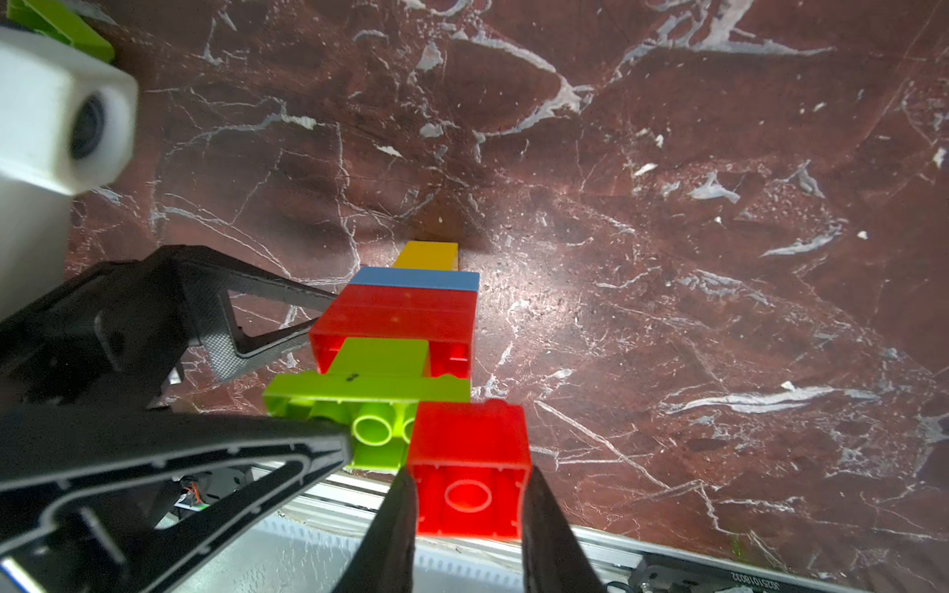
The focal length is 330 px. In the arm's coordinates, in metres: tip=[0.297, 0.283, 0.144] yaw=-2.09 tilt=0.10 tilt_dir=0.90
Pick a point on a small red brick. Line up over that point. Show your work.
Small red brick: at (470, 446)
Where the gripper would land: (469, 480)
Offset right in the picture ≈ 0.000 m
Offset up in the picture ≈ 0.014 m
Picture right, in the arm's axes = (cos(yaw), sin(yaw)) = (cos(-2.09), sin(-2.09)) = (-0.496, -0.868)
Picture up, in the arm's axes = (-sin(yaw), cos(yaw)) = (0.868, -0.496)
Move = offset right · picture right + offset up · picture up = 0.000 · (-0.496, -0.868) + 0.014 · (0.868, -0.496) = (0.012, -0.007) m
Goal = tip + move = (0.297, 0.283) + (0.012, -0.007) = (0.309, 0.276) m
Distance to move = √(0.012² + (-0.007)²) = 0.014 m
Lined up already (within 0.02 m)? 0.014 < 0.02, so yes
